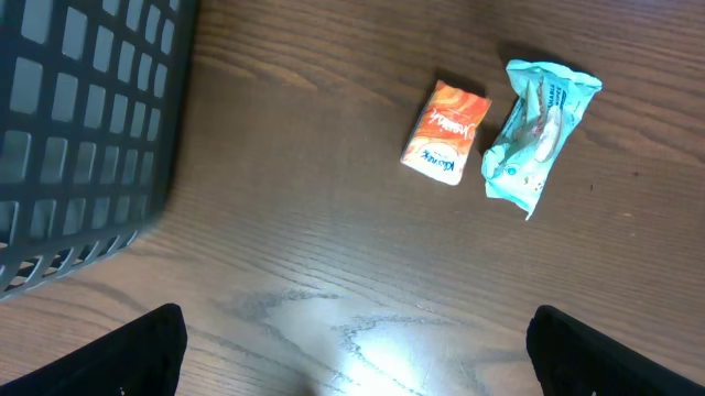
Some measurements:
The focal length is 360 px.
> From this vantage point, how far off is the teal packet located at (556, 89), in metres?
Approximately 0.269 metres.
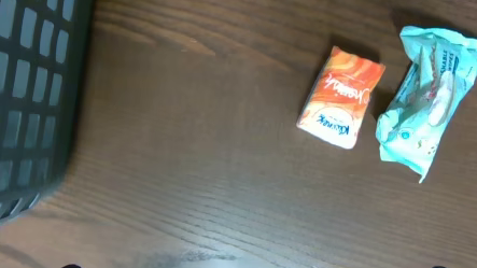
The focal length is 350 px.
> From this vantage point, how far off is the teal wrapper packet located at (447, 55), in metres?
Approximately 0.271 metres.
